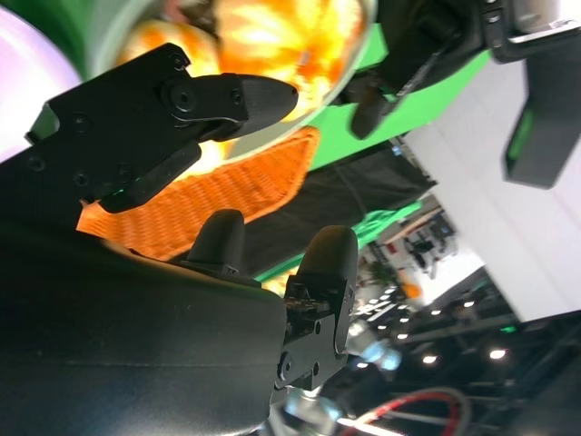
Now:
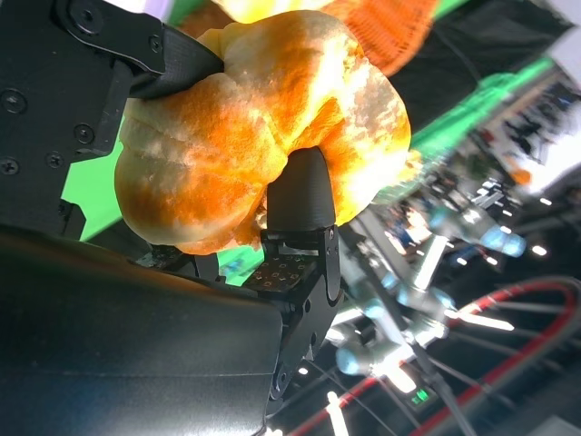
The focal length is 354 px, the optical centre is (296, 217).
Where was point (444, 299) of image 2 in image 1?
[331, 410]
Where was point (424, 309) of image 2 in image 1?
[311, 420]
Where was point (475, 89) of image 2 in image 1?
[362, 220]
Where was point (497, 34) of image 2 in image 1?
[381, 178]
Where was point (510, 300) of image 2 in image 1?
[402, 409]
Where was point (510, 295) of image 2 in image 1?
[402, 404]
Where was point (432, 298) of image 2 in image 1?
[319, 409]
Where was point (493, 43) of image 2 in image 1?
[378, 184]
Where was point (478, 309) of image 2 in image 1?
[373, 418]
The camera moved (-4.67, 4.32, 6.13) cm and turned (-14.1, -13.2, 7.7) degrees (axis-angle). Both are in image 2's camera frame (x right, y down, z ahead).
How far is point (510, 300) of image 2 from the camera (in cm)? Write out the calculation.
Match in image 1: (402, 409)
Lens distortion: small
Without the rotation = (402, 409) rotated by (14.1, 13.2, -7.7) degrees = (504, 300)
Parallax in x = 504 - 510 = -6 px, too small to triangulate
Estimated depth ≈ 459.9 cm
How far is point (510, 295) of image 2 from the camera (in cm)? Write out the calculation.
Match in image 1: (402, 404)
Lens distortion: small
Without the rotation = (402, 404) rotated by (14.1, 13.2, -7.7) degrees = (504, 296)
Parallax in x = 504 - 510 = -6 px, too small to triangulate
Estimated depth ≈ 458.6 cm
